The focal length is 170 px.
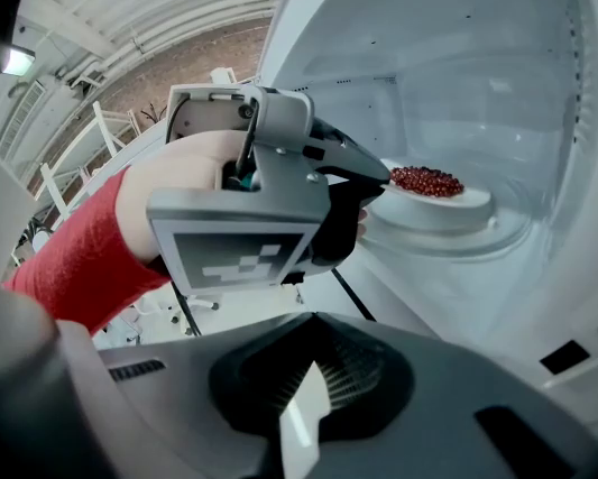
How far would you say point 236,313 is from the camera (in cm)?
108.9

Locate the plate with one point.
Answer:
[466, 202]

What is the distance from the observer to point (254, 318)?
1.017 metres

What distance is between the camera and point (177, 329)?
115.4 cm

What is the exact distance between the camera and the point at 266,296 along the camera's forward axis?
109.1cm
